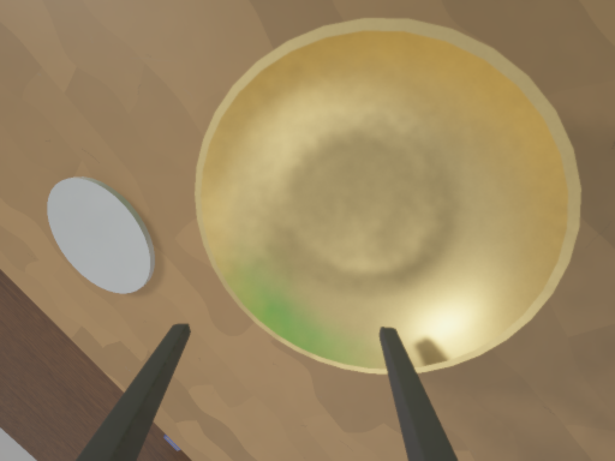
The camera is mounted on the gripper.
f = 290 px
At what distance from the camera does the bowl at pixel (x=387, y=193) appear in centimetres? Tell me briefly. Maybe 12.6 cm.
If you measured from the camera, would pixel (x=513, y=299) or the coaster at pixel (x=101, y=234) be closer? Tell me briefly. Closer: pixel (x=513, y=299)
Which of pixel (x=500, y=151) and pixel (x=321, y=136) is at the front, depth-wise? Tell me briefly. Pixel (x=500, y=151) is in front.
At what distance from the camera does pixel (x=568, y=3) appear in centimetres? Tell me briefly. Around 9.1 cm.
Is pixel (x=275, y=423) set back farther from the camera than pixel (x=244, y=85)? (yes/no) Yes
